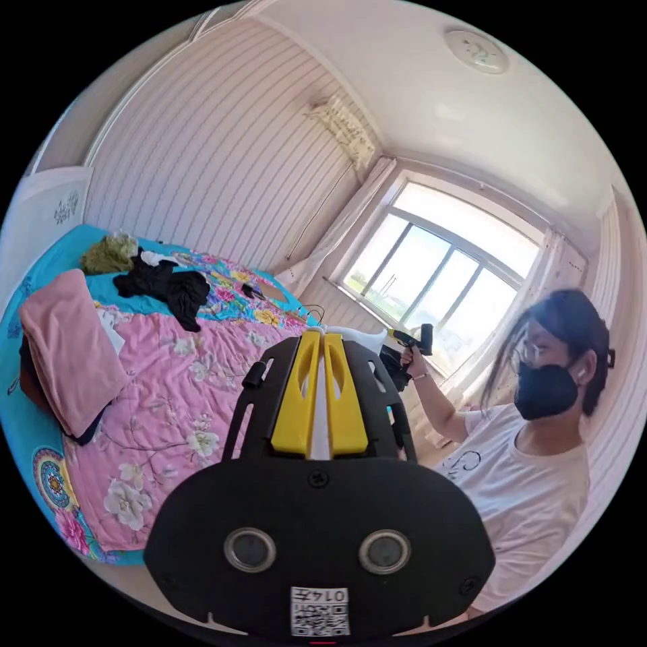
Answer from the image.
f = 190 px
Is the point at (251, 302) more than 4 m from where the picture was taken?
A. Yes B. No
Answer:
B. No
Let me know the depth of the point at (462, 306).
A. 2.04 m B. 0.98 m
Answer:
A. 2.04 m
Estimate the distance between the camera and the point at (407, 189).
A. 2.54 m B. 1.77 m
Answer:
A. 2.54 m
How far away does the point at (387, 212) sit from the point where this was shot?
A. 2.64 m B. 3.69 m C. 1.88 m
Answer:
A. 2.64 m
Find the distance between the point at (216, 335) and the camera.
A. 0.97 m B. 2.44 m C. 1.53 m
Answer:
A. 0.97 m
